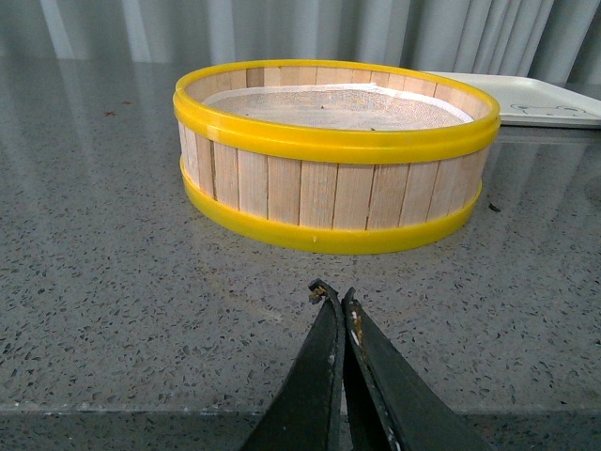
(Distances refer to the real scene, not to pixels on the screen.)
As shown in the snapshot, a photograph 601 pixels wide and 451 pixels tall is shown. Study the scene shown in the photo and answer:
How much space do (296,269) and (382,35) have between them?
632mm

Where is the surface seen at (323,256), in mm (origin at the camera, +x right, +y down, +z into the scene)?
(13, 14, 203)

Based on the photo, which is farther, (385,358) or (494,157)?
(494,157)

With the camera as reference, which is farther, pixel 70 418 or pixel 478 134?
pixel 478 134

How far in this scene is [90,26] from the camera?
680 mm

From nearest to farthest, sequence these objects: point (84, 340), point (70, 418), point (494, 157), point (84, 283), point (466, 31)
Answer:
point (70, 418)
point (84, 340)
point (84, 283)
point (494, 157)
point (466, 31)

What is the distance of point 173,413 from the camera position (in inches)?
4.93

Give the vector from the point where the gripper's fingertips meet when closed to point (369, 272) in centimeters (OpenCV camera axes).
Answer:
(2.7, 0.0, 9.3)

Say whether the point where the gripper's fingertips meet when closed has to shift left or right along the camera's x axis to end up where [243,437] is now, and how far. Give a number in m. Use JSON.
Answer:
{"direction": "left", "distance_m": 0.029}

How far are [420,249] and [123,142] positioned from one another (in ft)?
0.912

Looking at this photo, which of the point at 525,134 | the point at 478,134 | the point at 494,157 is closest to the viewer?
the point at 478,134

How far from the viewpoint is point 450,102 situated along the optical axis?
0.303 metres

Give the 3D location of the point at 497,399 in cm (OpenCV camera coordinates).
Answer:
(7.1, 6.1, 13.3)

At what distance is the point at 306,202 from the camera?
19.1cm

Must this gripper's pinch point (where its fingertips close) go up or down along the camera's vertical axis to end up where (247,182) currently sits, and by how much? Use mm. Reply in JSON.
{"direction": "up", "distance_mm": 47}

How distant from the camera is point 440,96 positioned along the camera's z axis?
1.024 ft

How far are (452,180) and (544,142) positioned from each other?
277 millimetres

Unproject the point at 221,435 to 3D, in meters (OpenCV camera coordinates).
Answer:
(-0.028, 0.072, 0.132)

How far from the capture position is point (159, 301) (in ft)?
0.552

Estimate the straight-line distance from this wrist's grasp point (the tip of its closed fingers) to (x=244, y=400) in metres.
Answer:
0.055

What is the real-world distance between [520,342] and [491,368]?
23mm

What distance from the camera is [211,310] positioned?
16.5 cm

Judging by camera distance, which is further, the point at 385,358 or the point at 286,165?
the point at 286,165

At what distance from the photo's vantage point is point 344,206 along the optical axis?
7.49 inches

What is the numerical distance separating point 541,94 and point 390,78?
43.4 centimetres

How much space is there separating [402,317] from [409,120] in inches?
8.46

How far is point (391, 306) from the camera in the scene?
17.2cm
